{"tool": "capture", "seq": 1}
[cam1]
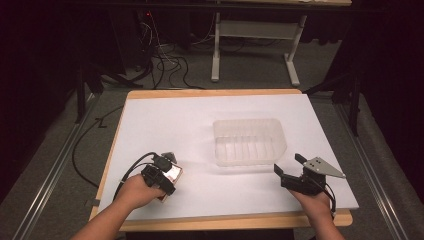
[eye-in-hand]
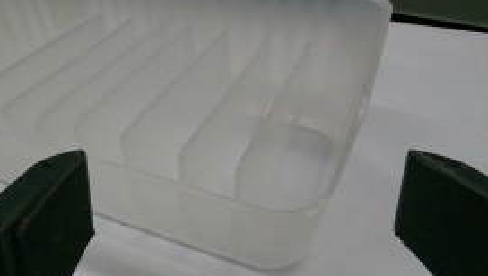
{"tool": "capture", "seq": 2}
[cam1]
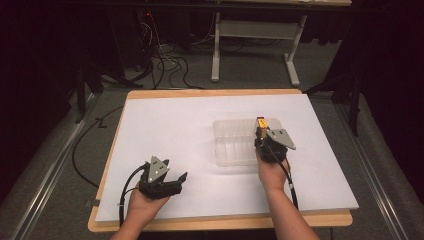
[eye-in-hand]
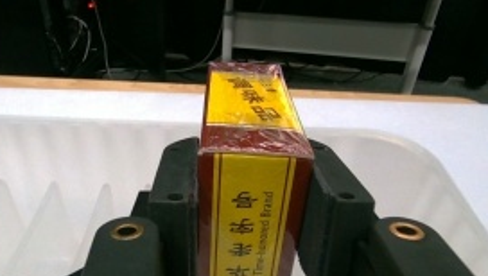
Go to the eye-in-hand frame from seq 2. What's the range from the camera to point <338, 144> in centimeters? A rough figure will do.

18 centimeters.

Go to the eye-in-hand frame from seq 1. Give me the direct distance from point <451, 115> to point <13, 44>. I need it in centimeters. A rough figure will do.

They're about 31 centimeters apart.

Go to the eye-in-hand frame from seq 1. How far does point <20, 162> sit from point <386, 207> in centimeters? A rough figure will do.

Looks like 20 centimeters.

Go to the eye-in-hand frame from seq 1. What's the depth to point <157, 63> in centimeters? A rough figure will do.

23 centimeters, roughly.

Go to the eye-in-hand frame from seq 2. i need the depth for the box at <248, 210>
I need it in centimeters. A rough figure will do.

It's 9 centimeters away.

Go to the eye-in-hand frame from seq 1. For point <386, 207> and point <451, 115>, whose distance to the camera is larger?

Probably point <451, 115>.

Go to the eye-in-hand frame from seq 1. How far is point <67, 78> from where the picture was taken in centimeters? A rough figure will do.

It's roughly 22 centimeters from the lens.

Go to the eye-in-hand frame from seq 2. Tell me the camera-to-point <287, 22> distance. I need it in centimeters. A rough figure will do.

Roughly 173 centimeters from the viewpoint.

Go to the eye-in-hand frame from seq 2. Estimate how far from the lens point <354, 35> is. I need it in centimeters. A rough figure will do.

It's 176 centimeters away.

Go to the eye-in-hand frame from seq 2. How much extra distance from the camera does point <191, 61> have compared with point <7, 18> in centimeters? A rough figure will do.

Something like 68 centimeters.

